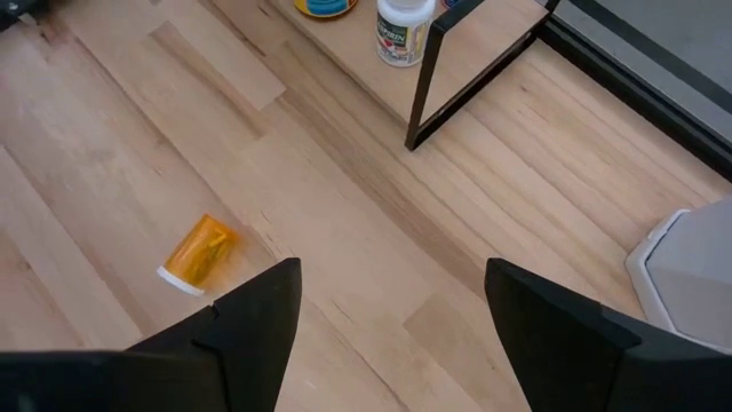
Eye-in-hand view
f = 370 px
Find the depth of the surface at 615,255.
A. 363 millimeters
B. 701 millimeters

A. 363 millimeters

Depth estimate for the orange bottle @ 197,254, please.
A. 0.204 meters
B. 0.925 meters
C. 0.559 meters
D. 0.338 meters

D. 0.338 meters

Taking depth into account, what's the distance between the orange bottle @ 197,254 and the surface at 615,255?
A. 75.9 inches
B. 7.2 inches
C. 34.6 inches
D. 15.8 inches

D. 15.8 inches

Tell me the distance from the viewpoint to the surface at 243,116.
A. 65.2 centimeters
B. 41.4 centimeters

B. 41.4 centimeters

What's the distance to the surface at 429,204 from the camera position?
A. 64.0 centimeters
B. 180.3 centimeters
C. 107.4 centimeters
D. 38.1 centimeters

D. 38.1 centimeters

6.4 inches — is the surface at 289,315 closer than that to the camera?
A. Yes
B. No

A. Yes

